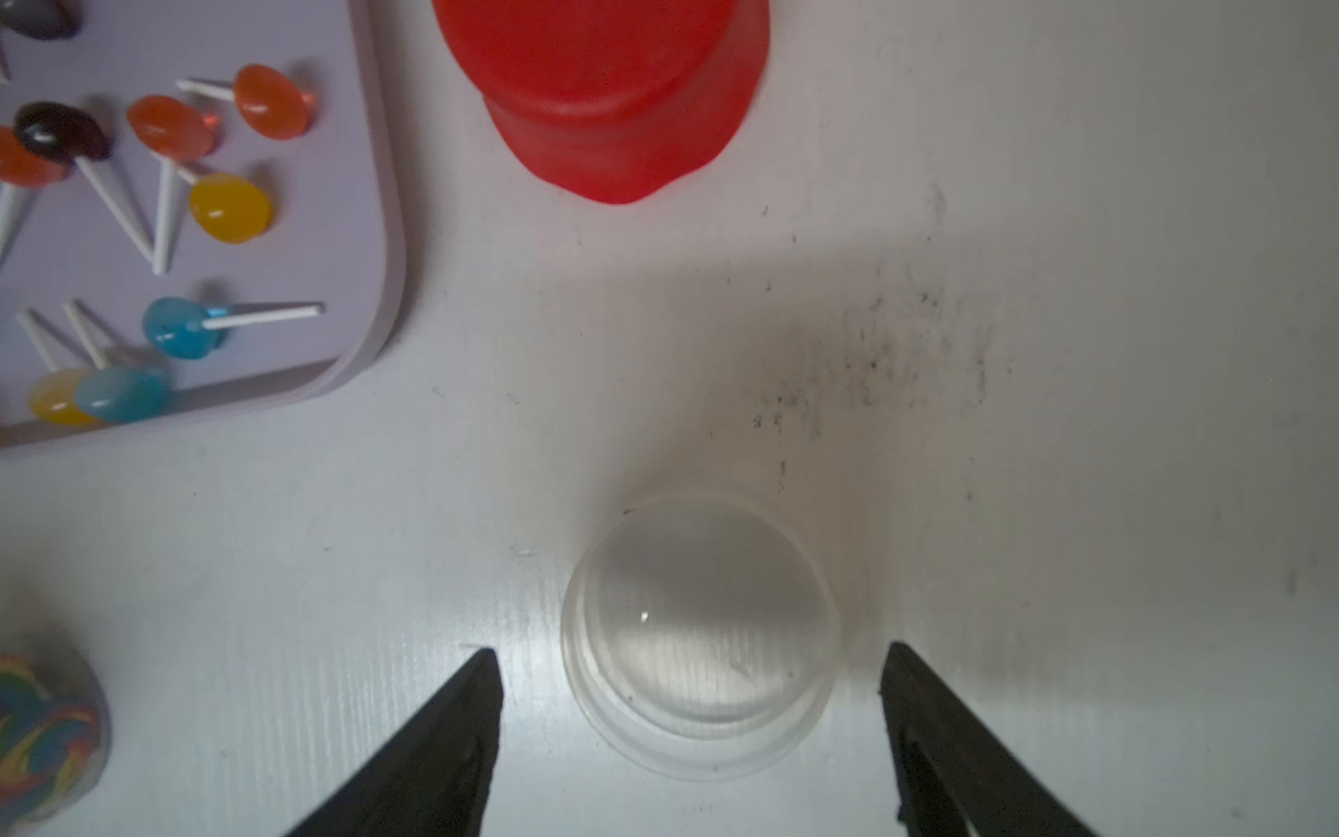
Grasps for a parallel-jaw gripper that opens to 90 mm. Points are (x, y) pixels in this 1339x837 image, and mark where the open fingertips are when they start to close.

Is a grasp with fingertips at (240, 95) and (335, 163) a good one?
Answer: Yes

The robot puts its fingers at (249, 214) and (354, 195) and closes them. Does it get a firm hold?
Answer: No

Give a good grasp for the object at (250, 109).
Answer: [[241, 123], [347, 109]]

